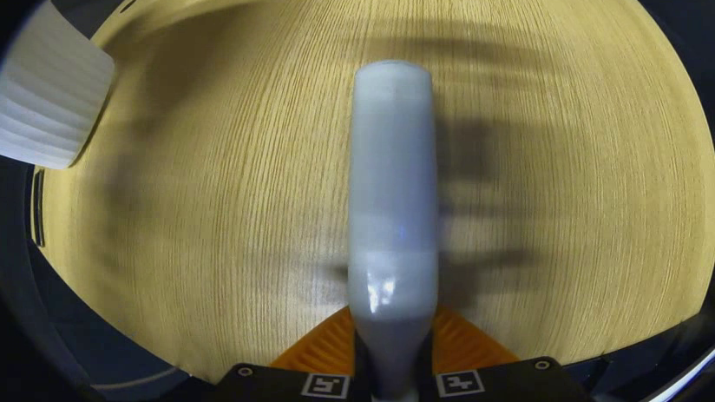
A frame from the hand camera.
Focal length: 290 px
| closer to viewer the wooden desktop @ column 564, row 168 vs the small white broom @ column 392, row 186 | The small white broom. |
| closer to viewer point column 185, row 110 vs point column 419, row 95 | Point column 419, row 95. |
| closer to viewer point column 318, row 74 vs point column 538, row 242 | Point column 538, row 242. |
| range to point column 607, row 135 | 135 mm. |
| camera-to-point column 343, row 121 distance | 168 mm. |
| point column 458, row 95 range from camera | 158 mm. |
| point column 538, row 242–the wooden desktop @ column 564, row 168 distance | 58 mm. |
